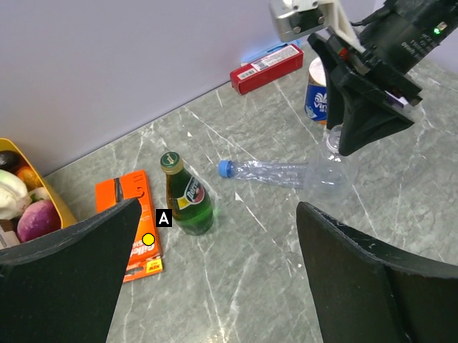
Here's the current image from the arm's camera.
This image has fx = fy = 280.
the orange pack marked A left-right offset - 13 centimeters left
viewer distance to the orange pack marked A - 48 centimeters
